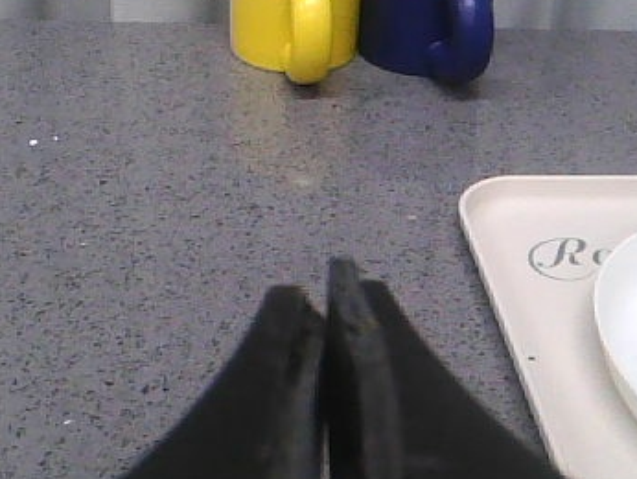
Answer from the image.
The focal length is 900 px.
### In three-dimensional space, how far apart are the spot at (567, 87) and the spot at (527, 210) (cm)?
~16.7 cm

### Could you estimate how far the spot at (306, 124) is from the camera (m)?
I'd say 0.525 m.

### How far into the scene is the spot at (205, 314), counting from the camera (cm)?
37.8 cm or so.

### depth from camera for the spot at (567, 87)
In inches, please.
Close to 22.9 in.

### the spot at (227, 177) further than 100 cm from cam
no

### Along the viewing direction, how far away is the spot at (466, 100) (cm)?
Roughly 56.0 cm.

